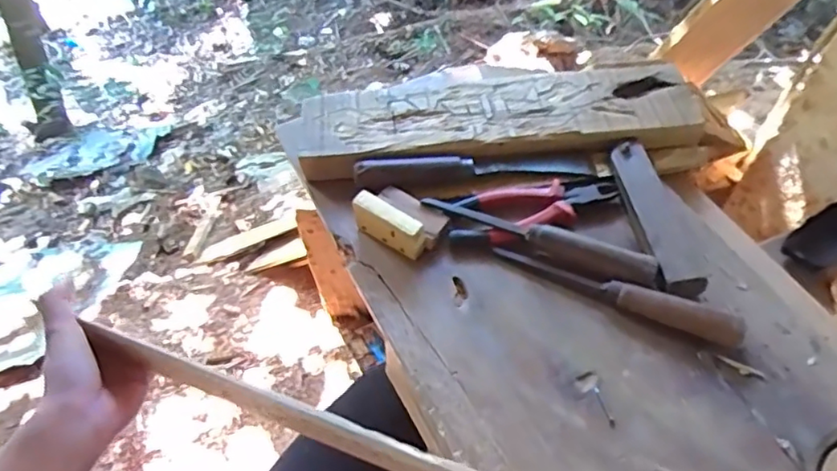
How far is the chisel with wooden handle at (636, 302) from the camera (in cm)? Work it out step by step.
Edges: (493, 248), (744, 336)
Physical span across the view ≈ 25.0 cm
Span in pixels = √((744 - 493)² + (336 - 248)²) = 266 px
Focal length ≈ 590 px
Depth = focal length × physical span / span in pixels = 590 × 25.0 / 266 = 55.5 cm
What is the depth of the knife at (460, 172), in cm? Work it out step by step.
Edges: (353, 176), (590, 161)
Physical span across the view ≈ 26.2 cm
Span in pixels = √((590 - 353)² + (176 - 161)²) = 237 px
Depth = focal length × physical span / span in pixels = 590 × 26.2 / 237 = 65.2 cm
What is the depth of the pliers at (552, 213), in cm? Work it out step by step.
Edges: (450, 231), (618, 195)
Physical span across the view ≈ 18.3 cm
Span in pixels = √((618 - 450)² + (231 - 195)²) = 172 px
Depth = focal length × physical span / span in pixels = 590 × 18.3 / 172 = 62.8 cm
